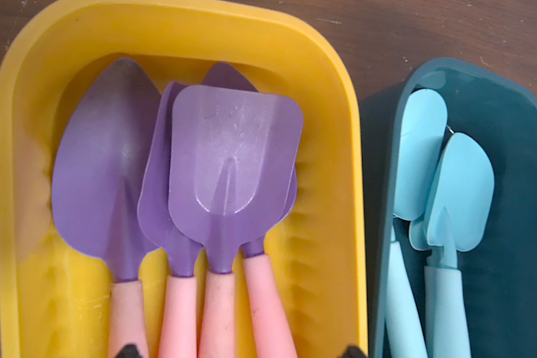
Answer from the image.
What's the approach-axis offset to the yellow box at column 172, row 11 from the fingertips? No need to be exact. 9 centimeters.
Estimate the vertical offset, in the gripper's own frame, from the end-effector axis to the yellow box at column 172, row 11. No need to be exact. 7 centimeters up.
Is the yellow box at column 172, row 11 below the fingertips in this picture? No.
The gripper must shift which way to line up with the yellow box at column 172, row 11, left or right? Left.
